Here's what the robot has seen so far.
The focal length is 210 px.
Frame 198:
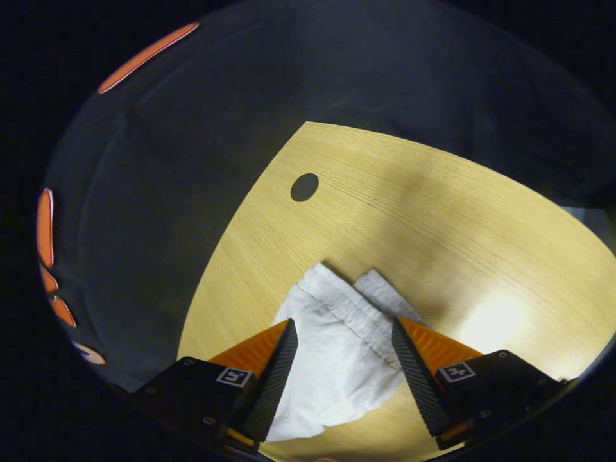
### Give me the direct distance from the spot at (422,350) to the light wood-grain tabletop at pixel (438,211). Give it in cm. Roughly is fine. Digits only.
18

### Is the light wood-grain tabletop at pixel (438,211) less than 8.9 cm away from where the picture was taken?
No.

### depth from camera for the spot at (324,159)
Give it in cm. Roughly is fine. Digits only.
35

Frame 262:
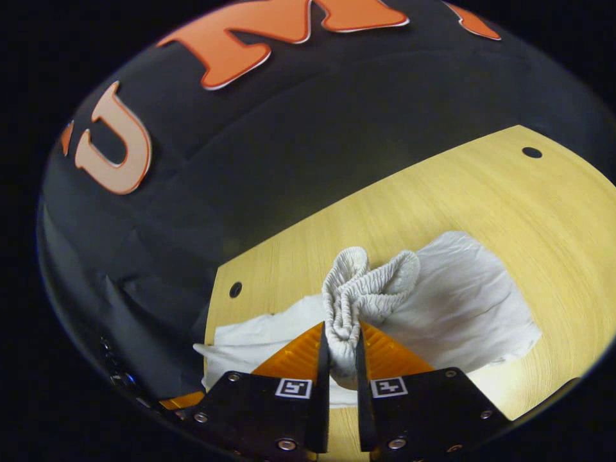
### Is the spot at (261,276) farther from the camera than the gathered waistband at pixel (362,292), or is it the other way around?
spot at (261,276)

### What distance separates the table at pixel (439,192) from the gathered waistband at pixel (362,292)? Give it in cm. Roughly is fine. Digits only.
38

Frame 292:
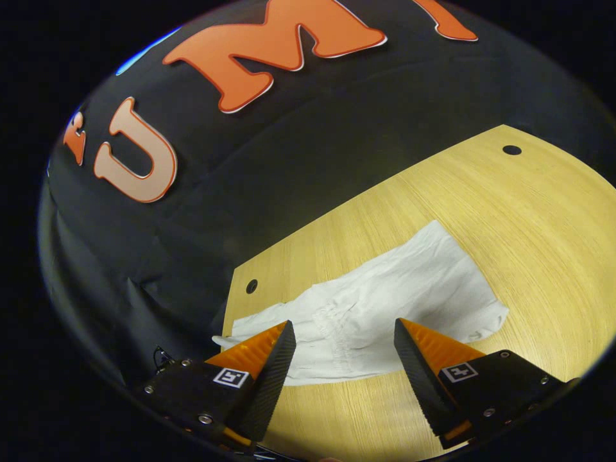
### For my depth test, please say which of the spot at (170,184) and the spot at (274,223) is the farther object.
spot at (274,223)

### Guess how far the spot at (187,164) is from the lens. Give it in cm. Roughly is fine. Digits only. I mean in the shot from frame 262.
37

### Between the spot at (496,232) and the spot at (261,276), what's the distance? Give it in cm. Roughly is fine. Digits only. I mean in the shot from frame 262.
57

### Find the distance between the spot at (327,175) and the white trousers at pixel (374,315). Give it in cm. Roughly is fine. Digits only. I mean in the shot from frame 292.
36

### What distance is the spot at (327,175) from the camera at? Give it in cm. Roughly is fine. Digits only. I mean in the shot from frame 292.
48

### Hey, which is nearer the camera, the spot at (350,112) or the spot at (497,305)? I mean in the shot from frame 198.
spot at (497,305)

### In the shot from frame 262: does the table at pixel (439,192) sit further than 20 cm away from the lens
Yes.

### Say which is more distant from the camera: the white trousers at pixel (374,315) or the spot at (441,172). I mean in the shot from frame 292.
spot at (441,172)

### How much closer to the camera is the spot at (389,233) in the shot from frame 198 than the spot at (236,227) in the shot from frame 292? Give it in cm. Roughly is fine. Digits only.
34

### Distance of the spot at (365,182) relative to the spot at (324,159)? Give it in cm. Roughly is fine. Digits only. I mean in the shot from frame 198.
11

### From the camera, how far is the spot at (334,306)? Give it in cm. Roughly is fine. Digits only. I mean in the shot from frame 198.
23

